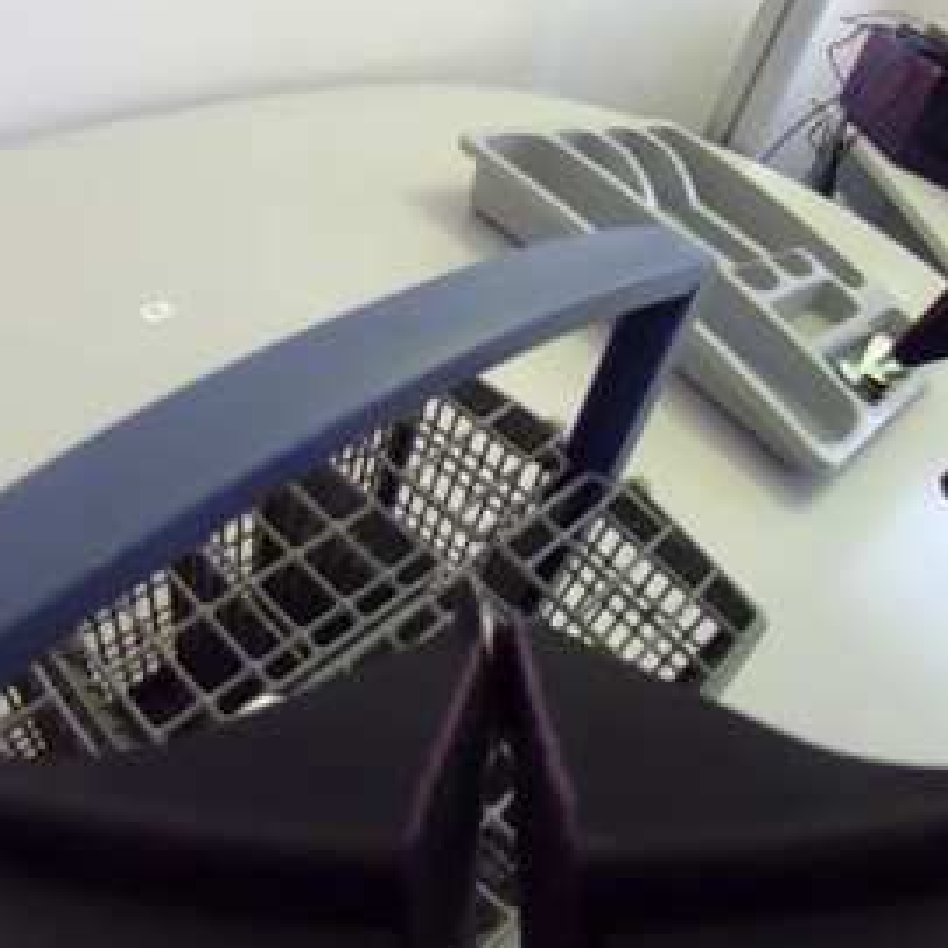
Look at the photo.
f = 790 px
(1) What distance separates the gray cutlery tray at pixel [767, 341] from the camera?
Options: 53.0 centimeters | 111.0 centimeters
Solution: 53.0 centimeters
